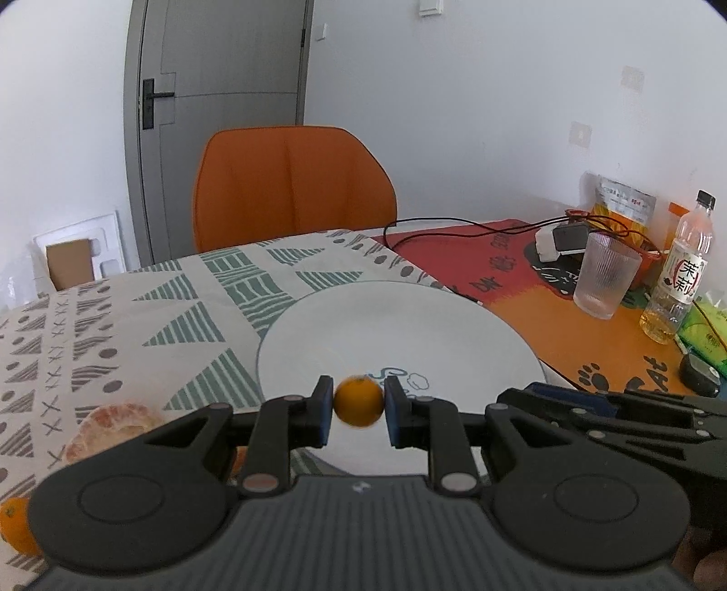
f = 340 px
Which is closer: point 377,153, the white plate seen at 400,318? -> The white plate seen at 400,318.
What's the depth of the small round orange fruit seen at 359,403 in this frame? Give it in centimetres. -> ~12.8 cm.
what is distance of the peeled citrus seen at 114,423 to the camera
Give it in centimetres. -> ~17.1 cm.
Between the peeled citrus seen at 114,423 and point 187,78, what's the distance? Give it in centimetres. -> ~153.4 cm.
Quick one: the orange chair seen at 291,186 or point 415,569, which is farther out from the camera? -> The orange chair seen at 291,186.
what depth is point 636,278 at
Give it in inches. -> ~18.3 in.
